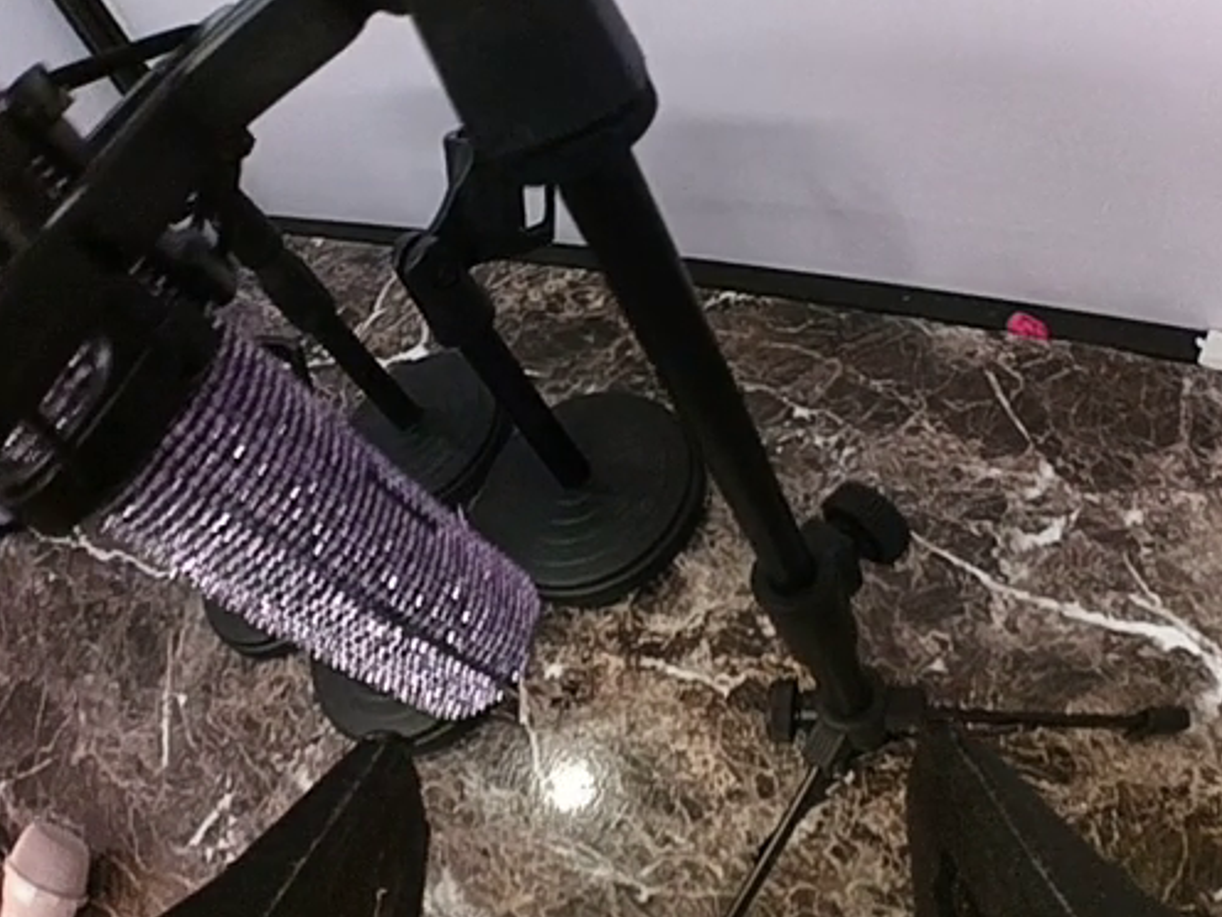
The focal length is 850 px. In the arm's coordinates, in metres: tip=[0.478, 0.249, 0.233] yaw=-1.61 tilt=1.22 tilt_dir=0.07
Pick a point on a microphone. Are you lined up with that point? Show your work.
Microphone: at (50, 861)
Where the gripper would land if it went straight down: (856, 910)
Gap right in the picture ≈ -0.400 m
Gap up in the picture ≈ -0.012 m, ignoring height (the point only appears above the landing spot because of the viewpoint)
Picture right, in the arm's axes = (cos(yaw), sin(yaw)) = (cos(-1.61), sin(-1.61)) = (-0.039, -0.999)
Picture up, in the arm's axes = (-sin(yaw), cos(yaw)) = (0.999, -0.039)
Move = gap right · picture right + gap up · picture up = -0.400 · (-0.039, -0.999) + (-0.012) · (0.999, -0.039) = (0.004, 0.400) m
Target = tip + move = (0.478, 0.249) + (0.004, 0.400) = (0.482, 0.649) m
Distance to move = √(0.004² + 0.400²) = 0.400 m
Lined up (within 0.02 m)? 0.400 ≥ 0.02, so no
